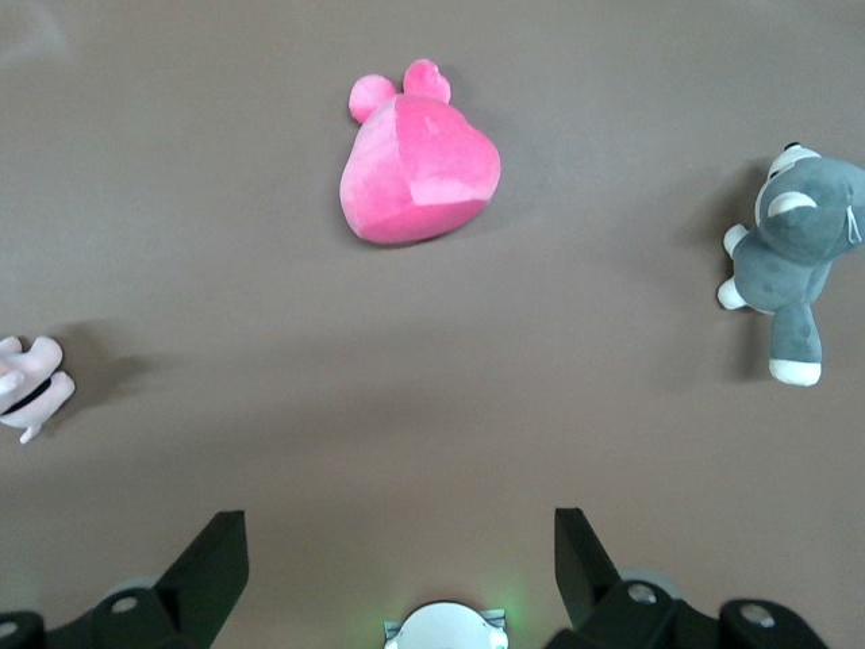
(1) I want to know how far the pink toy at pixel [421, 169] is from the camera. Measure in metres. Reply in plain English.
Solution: The camera sees the pink toy at pixel [421, 169] at a depth of 0.546 m.
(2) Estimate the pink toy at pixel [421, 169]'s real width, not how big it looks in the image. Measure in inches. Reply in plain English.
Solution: Edge to edge, the pink toy at pixel [421, 169] spans 6.4 in.
